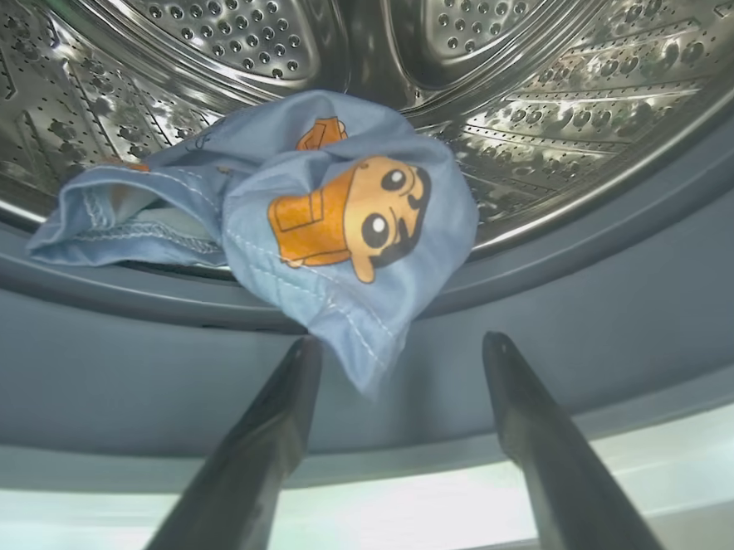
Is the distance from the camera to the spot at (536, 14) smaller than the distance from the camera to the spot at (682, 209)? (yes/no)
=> no
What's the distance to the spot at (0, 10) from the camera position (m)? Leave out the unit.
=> 0.291
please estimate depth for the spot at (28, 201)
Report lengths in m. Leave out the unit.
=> 0.164
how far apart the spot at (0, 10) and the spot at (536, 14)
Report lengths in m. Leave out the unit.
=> 0.401
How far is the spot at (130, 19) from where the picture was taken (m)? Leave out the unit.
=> 0.361
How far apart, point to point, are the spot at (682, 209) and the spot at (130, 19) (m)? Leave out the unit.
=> 0.433
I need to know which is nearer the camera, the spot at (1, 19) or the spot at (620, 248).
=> spot at (620, 248)
